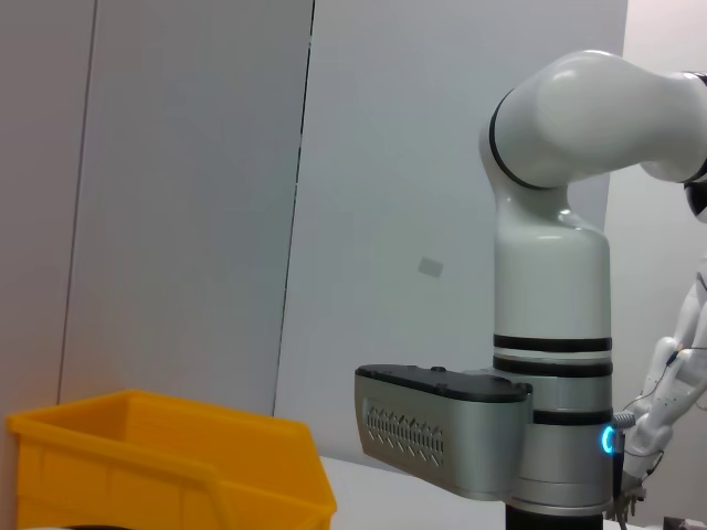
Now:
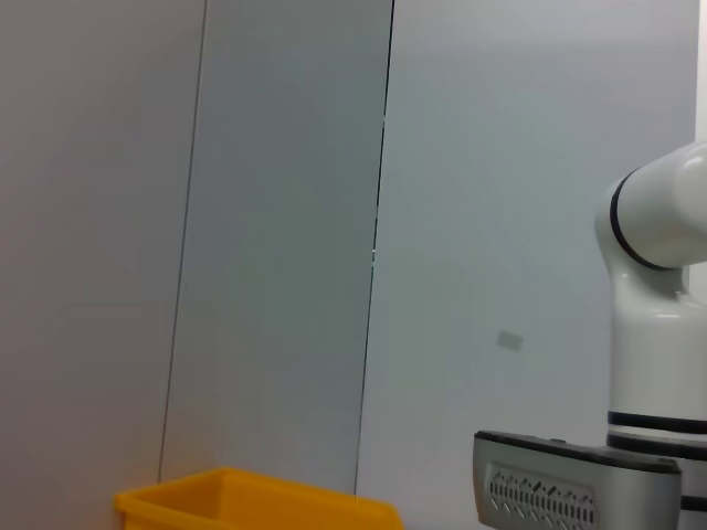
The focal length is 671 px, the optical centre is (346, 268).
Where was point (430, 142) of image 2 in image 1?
[357, 61]
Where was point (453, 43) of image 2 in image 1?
out of view
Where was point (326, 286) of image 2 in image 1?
[244, 208]
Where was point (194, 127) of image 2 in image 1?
[94, 21]
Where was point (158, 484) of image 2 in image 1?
[56, 405]
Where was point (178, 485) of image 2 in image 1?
[79, 407]
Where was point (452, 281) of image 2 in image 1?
[375, 207]
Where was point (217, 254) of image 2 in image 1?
[121, 165]
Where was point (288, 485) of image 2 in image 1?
[198, 406]
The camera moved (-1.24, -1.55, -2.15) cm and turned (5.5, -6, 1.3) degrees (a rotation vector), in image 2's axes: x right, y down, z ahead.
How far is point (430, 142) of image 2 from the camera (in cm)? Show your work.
Same point in image 1: (357, 61)
Lens distortion: small
With the camera's turn undone = (357, 61) rotated by (-5.5, 6, -1.3) degrees = (423, 128)
Parallax in y = 128 - 142 = -14 px
Pixels from centre = 128 - 268 = -140 px
Depth = (focal length · move down - pixels from centre · move ahead) / parallax = (671 · (-1.55) - (-140) · (-2.15)) / (-14) = (-1040.05 - 301) / (-14) = -1341.05 / (-14) = 95.8 cm
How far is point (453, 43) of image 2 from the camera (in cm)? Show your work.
Same point in image 1: out of view, so can't triangulate
Depth ≈ 93.6 cm
